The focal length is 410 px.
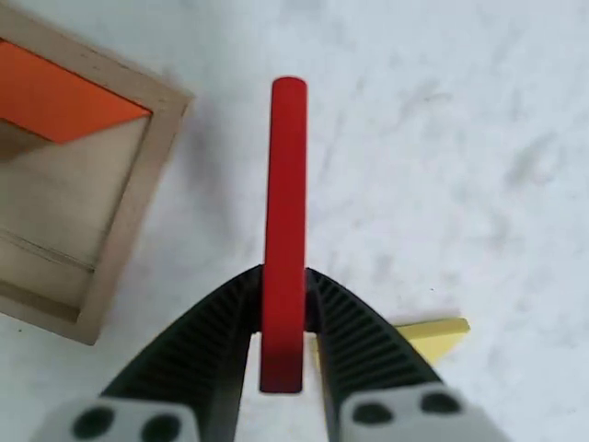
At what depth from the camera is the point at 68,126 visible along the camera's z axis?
0.139m

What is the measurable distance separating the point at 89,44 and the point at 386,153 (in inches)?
4.18

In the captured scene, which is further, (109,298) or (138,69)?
(109,298)

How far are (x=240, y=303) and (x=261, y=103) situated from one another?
0.071 meters

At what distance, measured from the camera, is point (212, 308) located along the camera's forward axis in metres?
0.106

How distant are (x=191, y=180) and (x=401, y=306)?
103mm

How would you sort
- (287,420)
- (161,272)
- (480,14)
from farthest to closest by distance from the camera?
(287,420), (161,272), (480,14)

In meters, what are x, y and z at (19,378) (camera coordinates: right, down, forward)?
(-0.142, 0.078, 0.206)

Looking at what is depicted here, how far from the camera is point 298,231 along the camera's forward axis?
3.98 inches

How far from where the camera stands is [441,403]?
0.247 ft

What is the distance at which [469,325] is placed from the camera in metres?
0.185

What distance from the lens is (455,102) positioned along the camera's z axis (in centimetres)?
14.2

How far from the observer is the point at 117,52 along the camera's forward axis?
13.7 cm

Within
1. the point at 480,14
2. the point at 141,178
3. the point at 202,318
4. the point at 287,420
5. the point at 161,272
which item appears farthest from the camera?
the point at 287,420

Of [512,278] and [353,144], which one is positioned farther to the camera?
[512,278]

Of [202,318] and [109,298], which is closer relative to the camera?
[202,318]

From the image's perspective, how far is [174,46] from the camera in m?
0.136

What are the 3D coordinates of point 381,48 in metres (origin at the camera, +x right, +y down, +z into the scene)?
(0.025, -0.056, 0.135)

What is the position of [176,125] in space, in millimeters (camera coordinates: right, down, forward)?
(-43, -32, 140)

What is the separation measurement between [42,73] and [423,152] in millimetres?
129

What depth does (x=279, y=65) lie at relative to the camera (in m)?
0.138

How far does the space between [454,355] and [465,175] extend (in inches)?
3.51

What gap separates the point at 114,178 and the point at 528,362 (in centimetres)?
19.7
